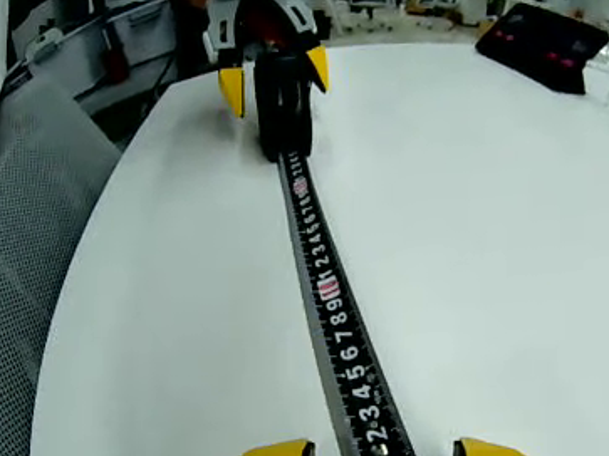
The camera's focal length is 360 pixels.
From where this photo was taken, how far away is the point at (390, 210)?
~246mm.
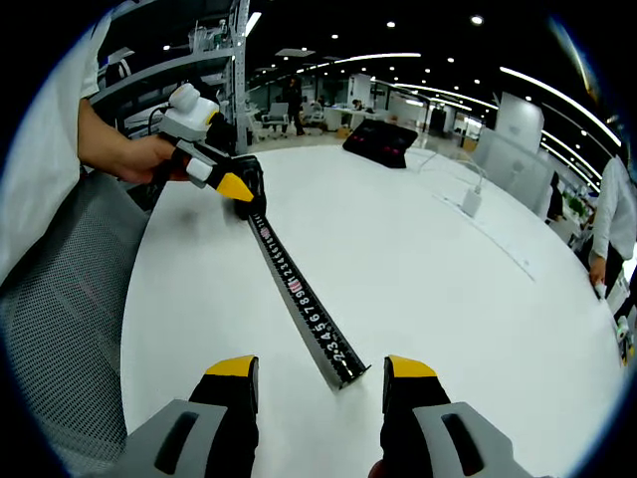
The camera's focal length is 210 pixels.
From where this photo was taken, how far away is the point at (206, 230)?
~284mm.
